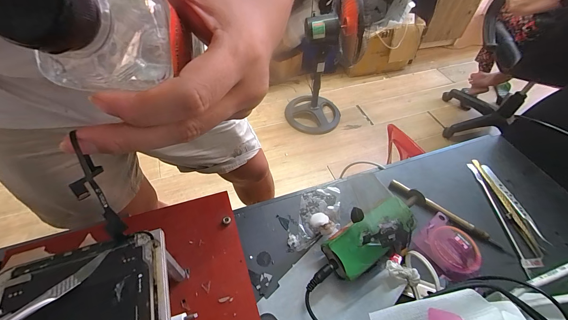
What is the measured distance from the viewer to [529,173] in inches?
13.50

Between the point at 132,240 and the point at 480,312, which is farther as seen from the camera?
the point at 480,312

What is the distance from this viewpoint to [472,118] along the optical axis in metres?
1.47

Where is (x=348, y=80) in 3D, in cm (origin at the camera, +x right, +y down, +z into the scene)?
(44.4, -55.5, 182.4)

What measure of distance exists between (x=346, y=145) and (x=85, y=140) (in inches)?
54.90

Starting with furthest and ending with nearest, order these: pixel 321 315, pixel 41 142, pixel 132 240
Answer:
pixel 41 142
pixel 321 315
pixel 132 240

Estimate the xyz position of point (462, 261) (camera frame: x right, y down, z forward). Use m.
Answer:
(0.181, 0.102, 0.265)

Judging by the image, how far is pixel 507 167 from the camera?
35.0 cm

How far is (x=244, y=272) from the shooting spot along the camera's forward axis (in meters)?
0.18

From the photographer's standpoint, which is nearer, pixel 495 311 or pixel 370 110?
pixel 495 311

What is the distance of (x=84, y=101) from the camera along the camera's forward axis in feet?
1.18

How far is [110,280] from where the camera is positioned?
0.412 feet

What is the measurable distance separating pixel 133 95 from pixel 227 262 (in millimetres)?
125

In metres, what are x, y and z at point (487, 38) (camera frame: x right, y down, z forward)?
(0.949, -0.568, 1.230)

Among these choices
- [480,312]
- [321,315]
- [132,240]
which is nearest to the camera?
[132,240]

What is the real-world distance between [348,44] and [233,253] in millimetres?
1248

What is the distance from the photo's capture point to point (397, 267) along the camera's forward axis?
243mm

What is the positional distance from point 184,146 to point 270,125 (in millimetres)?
1032

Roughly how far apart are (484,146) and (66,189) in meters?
0.66

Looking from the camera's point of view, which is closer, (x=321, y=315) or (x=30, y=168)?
(x=321, y=315)

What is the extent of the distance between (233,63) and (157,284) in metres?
0.12

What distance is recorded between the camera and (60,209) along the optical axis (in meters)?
0.47

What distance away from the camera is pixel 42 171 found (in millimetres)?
402
